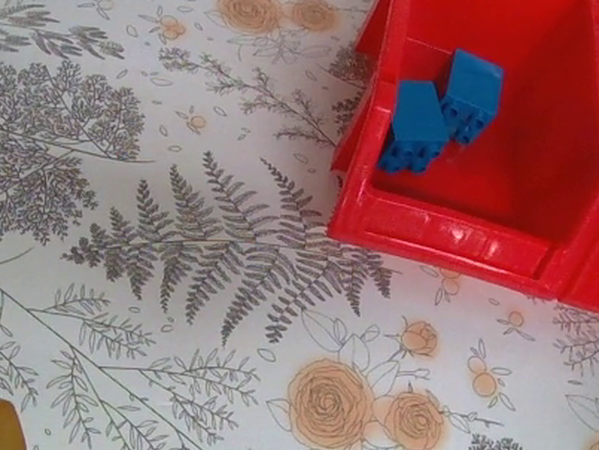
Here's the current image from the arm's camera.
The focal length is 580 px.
Depth reading at the table @ [191, 258] in inches?
11.0 in
Report the depth value at the tray @ [459, 245]. (Unit: inches)
10.8 in
how far away is the tray @ [459, 245] from point [496, 274]
(Unit: inches)
1.0 in
Could you tell me how far apart point [496, 215] and the table @ [191, 258] really are in inches?
6.8 in
Quick one: depth of point [496, 274] in inches?
11.0 in
Tell me the distance between the camera and point [496, 215]. (Unit: inches)
13.0 in
Under 20 in from the camera, point [455, 257]? Yes or no?
Yes
